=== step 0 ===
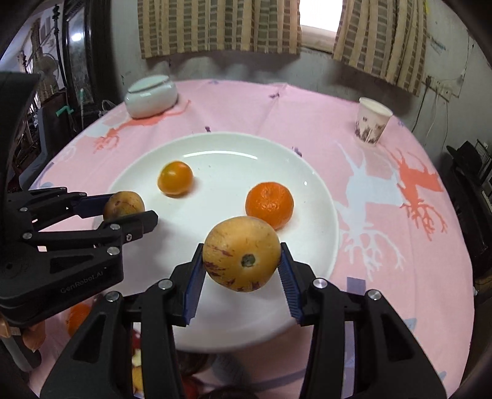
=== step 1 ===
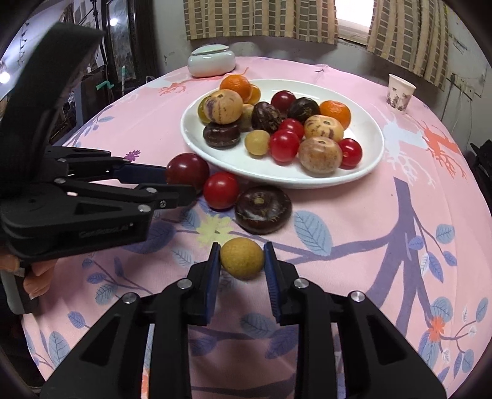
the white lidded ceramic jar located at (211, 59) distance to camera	39 cm.
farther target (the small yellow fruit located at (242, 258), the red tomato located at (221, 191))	The red tomato.
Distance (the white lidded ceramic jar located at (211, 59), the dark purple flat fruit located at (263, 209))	47 cm.
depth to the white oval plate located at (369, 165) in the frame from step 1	14 cm.
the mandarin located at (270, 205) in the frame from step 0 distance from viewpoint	17 cm.
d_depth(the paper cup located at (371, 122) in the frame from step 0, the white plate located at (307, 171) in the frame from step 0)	5 cm.
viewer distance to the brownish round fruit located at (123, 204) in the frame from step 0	13 cm.
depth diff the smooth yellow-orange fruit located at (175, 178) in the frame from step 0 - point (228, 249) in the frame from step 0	10 cm.
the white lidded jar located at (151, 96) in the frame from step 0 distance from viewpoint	35 cm.
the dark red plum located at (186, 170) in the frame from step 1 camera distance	15 cm.
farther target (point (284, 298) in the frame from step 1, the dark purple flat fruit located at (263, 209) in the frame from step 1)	The dark purple flat fruit located at (263, 209) in the frame from step 1.
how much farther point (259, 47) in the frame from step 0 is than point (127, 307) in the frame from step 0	60 cm.
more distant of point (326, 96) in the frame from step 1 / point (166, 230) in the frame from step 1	Point (326, 96) in the frame from step 1.
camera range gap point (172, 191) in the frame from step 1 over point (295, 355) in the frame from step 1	5 cm.
